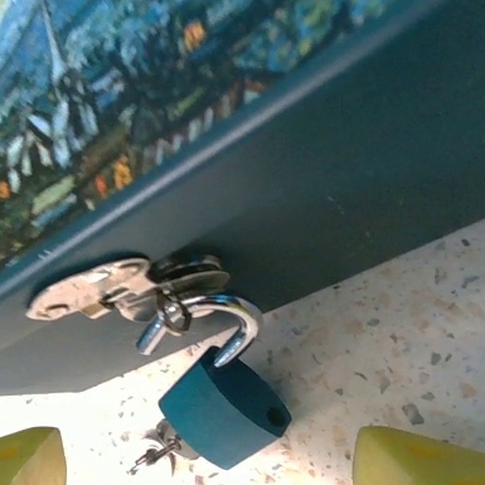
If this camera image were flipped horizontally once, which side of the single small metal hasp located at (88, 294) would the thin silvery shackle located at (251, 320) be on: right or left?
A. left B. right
A
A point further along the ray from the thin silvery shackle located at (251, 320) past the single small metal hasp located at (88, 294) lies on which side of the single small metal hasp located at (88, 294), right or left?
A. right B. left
B
